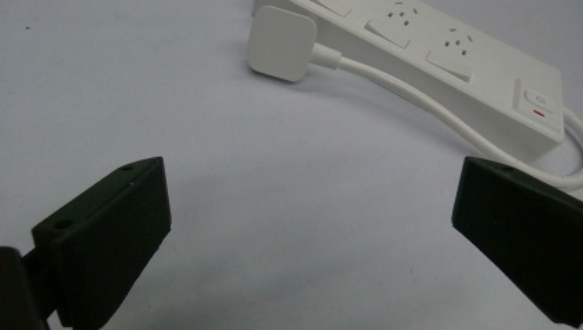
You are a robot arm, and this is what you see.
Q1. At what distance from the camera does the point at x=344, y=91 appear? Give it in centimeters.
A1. Around 18.9cm.

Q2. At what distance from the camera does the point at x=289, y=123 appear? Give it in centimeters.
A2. Around 16.4cm.

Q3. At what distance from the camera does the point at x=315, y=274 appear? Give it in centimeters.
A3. Around 12.0cm.

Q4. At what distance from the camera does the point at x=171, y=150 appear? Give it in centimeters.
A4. Around 13.8cm.

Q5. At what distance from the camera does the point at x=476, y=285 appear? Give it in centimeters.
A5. Around 13.3cm.

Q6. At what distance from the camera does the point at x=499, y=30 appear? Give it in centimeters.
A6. Around 29.0cm.

